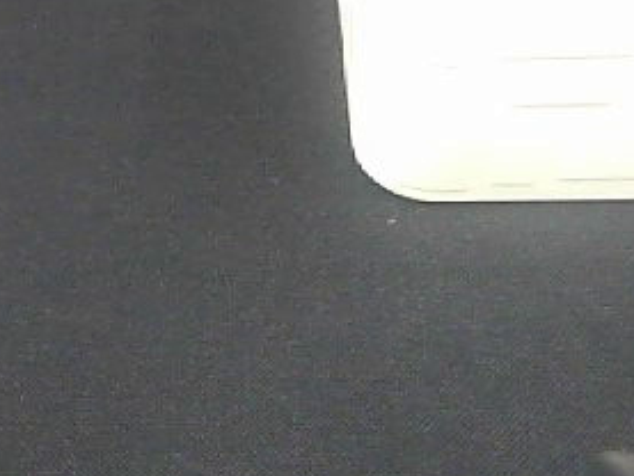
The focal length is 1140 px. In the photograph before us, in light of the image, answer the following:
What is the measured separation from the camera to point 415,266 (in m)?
0.453

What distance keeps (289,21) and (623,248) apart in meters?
0.189

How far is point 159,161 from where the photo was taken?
0.483 meters

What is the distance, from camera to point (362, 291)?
44.3 centimetres

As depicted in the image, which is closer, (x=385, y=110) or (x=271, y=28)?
(x=385, y=110)

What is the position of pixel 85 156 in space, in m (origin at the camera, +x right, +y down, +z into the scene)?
(-0.099, -0.035, 0.482)

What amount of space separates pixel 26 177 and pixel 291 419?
0.160 meters

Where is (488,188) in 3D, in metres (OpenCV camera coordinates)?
(0.068, -0.020, 0.464)

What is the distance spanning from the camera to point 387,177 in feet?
1.534

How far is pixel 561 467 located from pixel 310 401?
0.088 m

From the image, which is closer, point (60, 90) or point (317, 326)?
point (317, 326)

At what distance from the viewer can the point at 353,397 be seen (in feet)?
1.353

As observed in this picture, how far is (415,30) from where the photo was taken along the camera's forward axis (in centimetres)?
39.9

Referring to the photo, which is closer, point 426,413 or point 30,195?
point 426,413

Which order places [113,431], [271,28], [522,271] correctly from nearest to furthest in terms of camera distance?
[113,431]
[522,271]
[271,28]

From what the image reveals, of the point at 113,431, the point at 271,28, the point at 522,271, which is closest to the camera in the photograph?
the point at 113,431

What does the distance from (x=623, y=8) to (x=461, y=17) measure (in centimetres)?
5.2

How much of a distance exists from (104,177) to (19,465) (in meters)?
0.137

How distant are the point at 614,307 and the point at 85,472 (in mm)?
206

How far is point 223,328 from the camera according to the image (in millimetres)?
429

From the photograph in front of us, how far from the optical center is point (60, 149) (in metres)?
0.484

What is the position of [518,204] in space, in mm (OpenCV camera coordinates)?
(82, -13, 476)

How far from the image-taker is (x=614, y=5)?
0.387m
